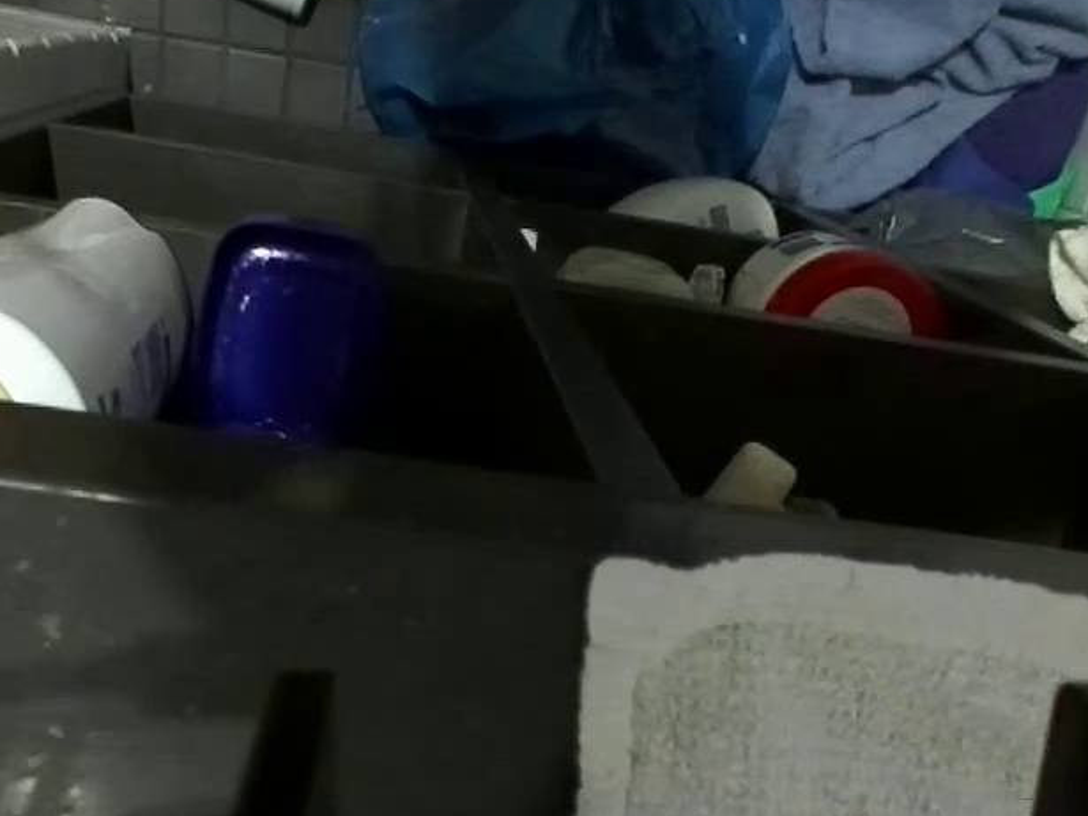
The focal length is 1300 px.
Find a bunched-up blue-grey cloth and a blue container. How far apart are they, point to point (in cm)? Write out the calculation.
Bunched-up blue-grey cloth: at (936, 27), depth ~ 98.0 cm
Blue container: at (299, 292), depth ~ 49.7 cm
Offset across the image ~ 52.3 cm
Depth offset = 98.0 - 49.7 = 48.3 cm
Straight-line distance = sqrt(offset across the image**2 + depth offset**2) = sqrt(52.3**2 + 48.3**2) = 71.2 cm
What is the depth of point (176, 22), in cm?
103.3
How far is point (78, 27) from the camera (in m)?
0.929
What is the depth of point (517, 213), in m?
0.765
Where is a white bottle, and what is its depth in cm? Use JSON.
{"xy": [48, 323], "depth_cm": 34.9}
